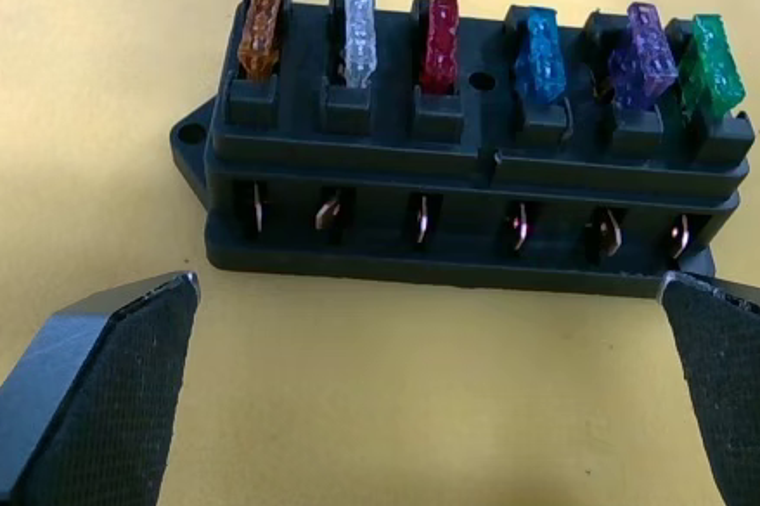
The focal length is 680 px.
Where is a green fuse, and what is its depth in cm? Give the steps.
Location: (705, 70)
Opposite edges: (708, 14), (714, 121)
Apparent size = sqrt((714 - 708)^2 + (121 - 14)^2) = 107 px
True size: about 2.0 cm
Distance from the camera = focal length * true size / apparent size = 680 * 2.0 / 107 = 12.7 cm
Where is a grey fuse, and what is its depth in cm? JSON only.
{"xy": [359, 35], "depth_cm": 11.8}
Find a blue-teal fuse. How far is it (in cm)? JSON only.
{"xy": [535, 54], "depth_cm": 12.0}
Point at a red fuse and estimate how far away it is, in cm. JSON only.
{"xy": [437, 42], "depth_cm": 11.7}
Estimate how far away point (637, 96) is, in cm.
12.1
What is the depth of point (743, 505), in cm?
7.9
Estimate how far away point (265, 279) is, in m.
0.134
